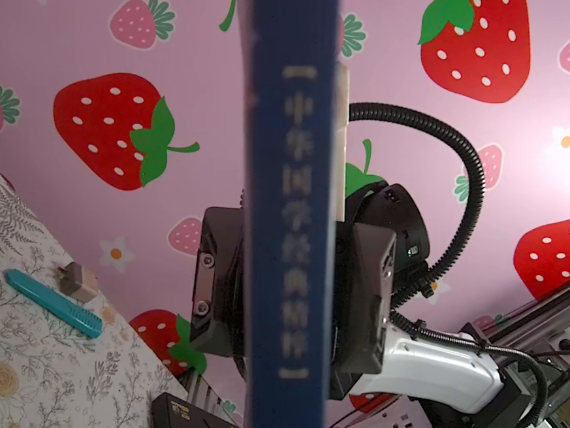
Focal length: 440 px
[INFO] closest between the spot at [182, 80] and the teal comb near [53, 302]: The teal comb near [53, 302]
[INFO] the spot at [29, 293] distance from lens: 54.8 cm
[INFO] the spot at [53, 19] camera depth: 65.2 cm
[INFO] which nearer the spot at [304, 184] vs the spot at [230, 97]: The spot at [304, 184]
